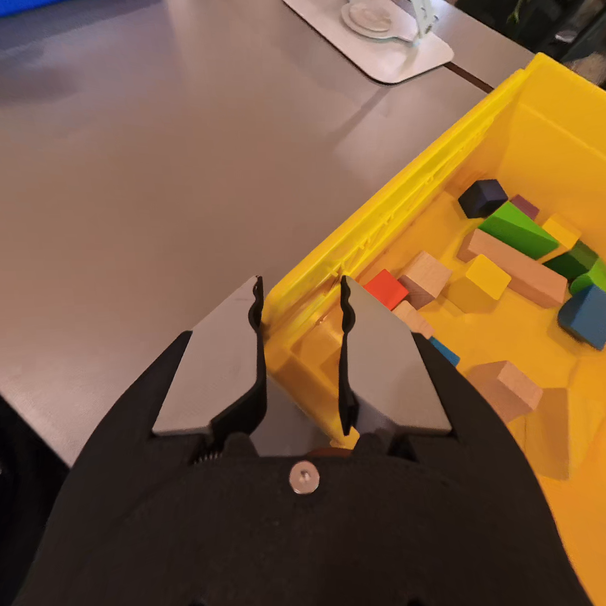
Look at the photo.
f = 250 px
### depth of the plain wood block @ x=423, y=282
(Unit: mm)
193 mm

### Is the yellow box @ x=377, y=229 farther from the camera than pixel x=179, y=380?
yes

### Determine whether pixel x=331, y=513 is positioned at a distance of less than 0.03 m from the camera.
no

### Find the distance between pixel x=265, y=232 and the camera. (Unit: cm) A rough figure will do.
22 cm

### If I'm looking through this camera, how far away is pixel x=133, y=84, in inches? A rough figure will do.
10 in

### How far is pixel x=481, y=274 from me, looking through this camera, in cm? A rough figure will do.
20 cm

